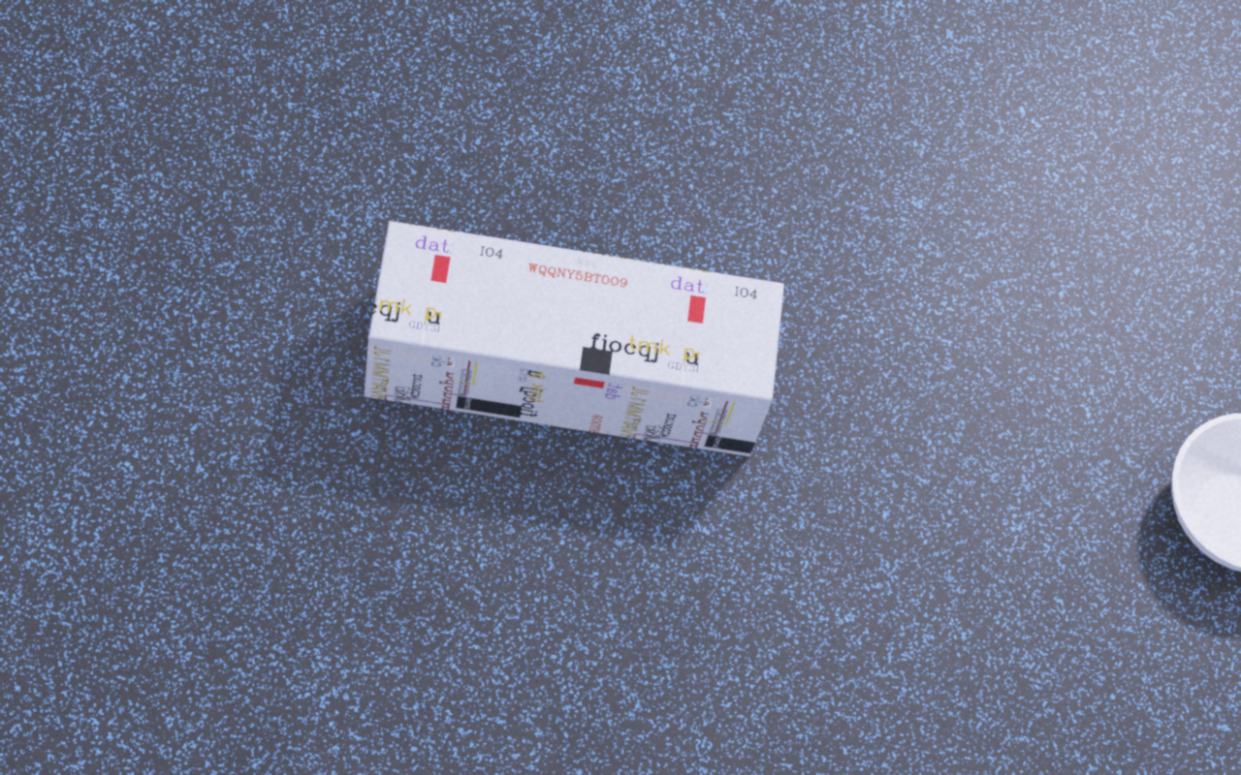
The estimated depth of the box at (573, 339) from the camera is 4.4 ft.
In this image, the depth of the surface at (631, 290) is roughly 4.4 ft.
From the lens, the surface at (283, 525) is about 4.4 ft away.
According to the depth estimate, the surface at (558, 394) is 4.5 ft from the camera.
